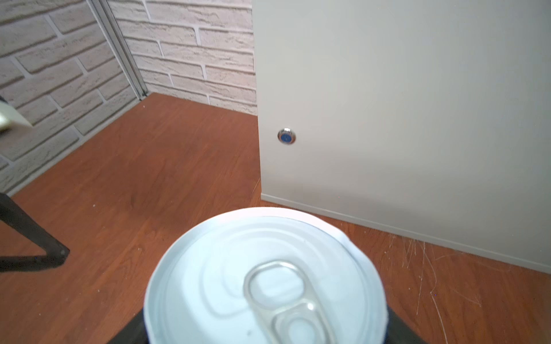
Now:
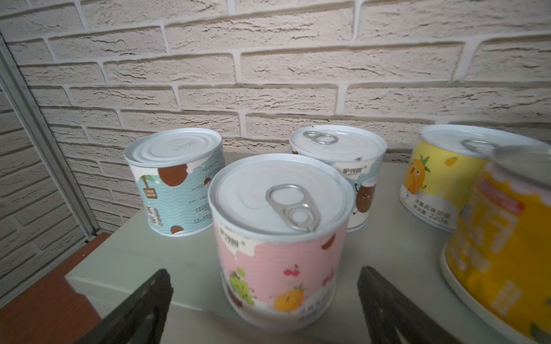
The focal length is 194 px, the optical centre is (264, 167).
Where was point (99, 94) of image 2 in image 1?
out of view
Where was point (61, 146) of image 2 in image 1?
out of view
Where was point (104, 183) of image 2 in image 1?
[151, 32]
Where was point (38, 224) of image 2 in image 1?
[98, 73]
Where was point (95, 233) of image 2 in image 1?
[145, 94]
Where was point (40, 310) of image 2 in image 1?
[126, 137]
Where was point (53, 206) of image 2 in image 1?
[106, 57]
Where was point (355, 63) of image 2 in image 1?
out of view
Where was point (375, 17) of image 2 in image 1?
out of view
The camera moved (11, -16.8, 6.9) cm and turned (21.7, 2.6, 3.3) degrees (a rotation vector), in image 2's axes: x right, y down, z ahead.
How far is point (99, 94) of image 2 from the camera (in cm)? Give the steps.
In image 1: out of view, so can't triangulate
Depth by eye ≈ 44.7 cm
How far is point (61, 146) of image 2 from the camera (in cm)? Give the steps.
In image 1: out of view, so can't triangulate
Depth by eye ≈ 58.0 cm
